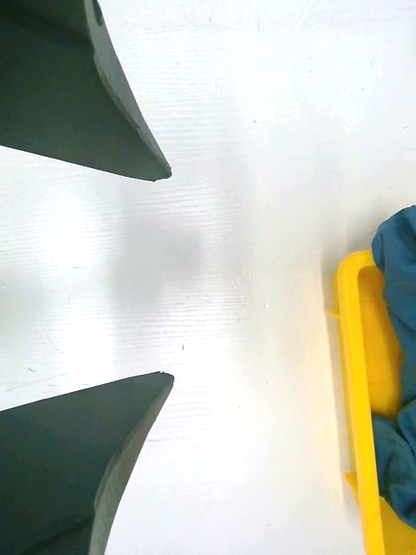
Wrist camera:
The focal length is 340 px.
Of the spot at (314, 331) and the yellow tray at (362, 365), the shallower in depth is the yellow tray at (362, 365).
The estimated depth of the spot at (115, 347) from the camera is 30.1 centimeters.
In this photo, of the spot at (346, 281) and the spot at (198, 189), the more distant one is the spot at (198, 189).
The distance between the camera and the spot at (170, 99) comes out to 29.6 centimeters.
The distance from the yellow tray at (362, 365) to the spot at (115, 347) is 20.2 centimeters.
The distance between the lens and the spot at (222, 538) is 30.8 centimeters.
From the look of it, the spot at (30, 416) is 10.5 centimeters from the camera.
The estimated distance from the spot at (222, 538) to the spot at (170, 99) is 40.2 centimeters.
